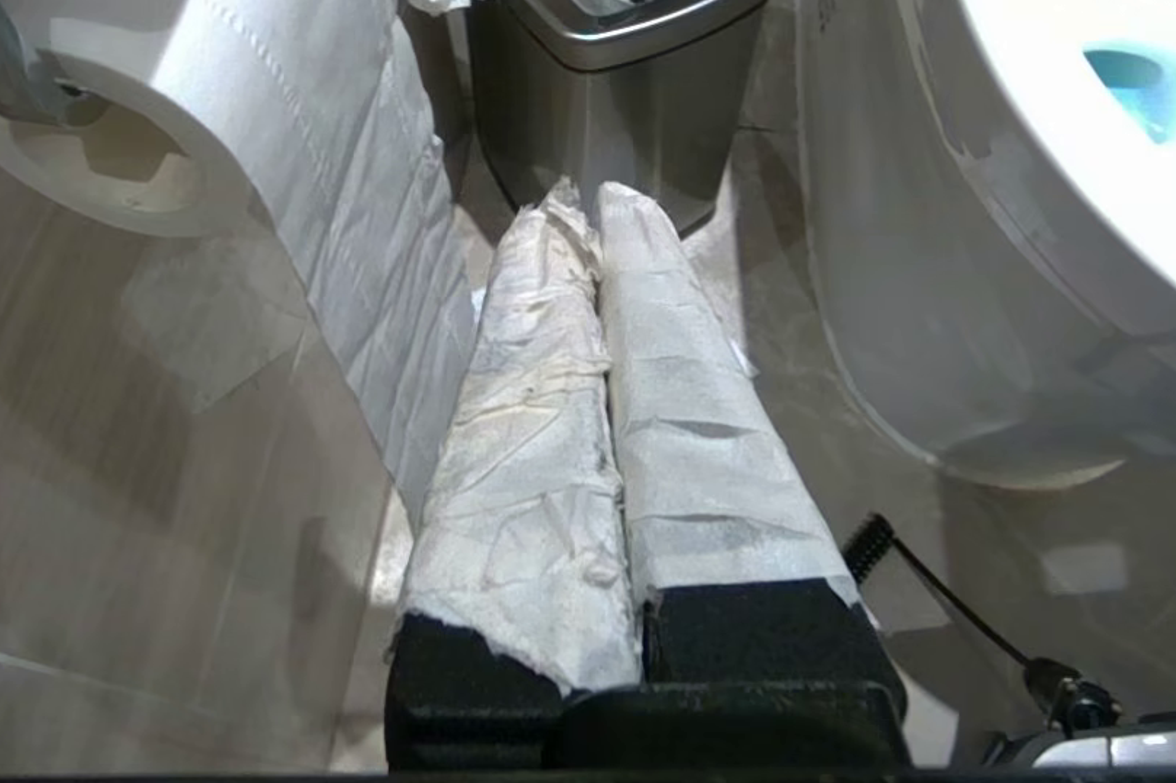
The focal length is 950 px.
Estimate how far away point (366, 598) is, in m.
0.747
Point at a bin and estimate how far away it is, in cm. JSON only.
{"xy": [613, 70], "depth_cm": 64.7}
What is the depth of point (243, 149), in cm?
19.7
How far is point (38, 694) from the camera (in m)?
0.329
